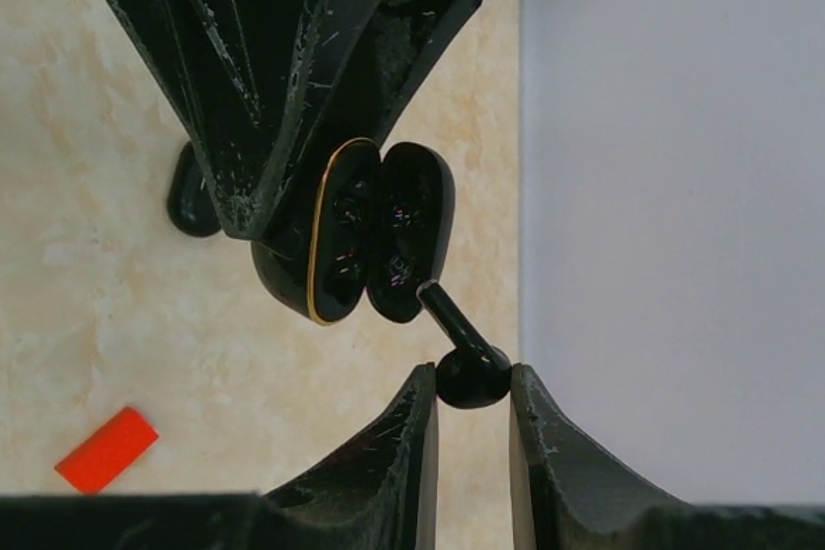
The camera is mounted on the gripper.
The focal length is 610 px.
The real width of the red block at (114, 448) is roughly 2.7 centimetres.
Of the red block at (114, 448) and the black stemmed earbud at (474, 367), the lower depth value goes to the black stemmed earbud.
